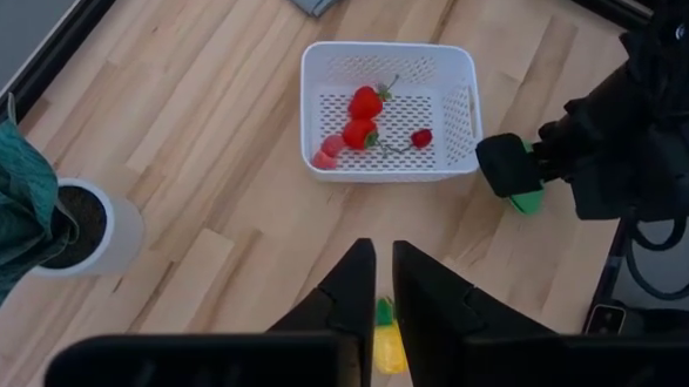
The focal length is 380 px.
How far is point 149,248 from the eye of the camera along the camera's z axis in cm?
43.7

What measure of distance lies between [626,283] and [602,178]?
23.8 cm

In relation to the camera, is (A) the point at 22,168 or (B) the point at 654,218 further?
(B) the point at 654,218

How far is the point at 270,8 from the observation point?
516 mm

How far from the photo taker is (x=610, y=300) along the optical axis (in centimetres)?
46.7

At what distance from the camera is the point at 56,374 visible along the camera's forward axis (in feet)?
0.12

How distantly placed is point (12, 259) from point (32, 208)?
0.04 metres

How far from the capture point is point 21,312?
0.41 m

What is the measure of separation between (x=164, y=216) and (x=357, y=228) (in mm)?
228

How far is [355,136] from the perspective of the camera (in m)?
0.46

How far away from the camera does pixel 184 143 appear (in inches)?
18.35

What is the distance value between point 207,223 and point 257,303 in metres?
0.11

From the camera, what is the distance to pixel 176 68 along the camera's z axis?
0.48 meters

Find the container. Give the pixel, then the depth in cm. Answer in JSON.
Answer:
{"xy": [365, 121], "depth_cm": 46.1}

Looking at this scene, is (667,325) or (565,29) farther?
(565,29)

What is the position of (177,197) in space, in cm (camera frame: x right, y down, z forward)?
(-19.8, 0.5, 45.2)

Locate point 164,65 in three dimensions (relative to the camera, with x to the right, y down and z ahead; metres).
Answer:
(-0.229, -0.164, 0.483)

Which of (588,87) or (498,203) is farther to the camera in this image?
(588,87)
